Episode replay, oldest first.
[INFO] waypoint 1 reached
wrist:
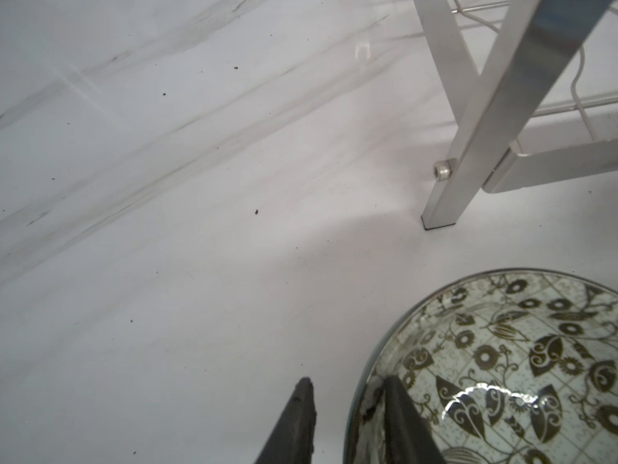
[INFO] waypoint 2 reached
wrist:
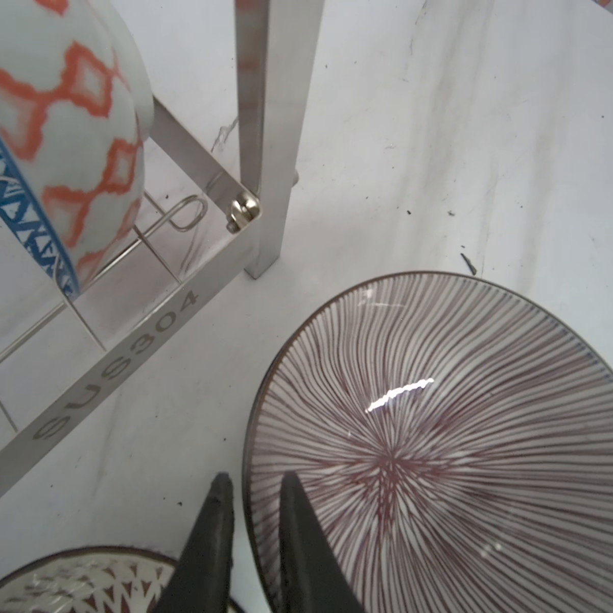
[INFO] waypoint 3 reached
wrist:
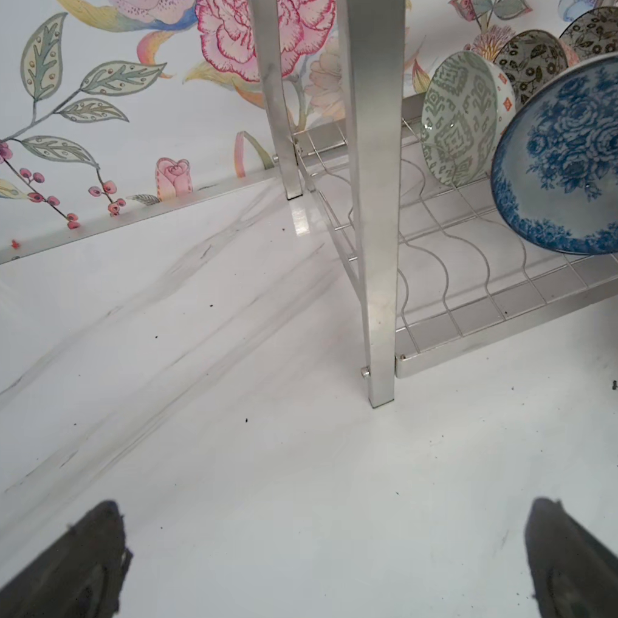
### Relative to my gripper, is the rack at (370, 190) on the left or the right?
right

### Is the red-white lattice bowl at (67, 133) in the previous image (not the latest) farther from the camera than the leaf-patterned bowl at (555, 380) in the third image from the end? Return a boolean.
False

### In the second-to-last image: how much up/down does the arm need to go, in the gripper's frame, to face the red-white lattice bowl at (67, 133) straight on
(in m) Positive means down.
-0.084

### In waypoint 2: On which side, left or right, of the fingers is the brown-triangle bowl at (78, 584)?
left

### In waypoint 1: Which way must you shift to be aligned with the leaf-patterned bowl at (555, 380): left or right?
right

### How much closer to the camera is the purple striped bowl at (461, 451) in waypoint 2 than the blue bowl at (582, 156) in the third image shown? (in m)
0.140

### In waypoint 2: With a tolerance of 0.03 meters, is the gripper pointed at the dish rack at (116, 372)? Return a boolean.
False

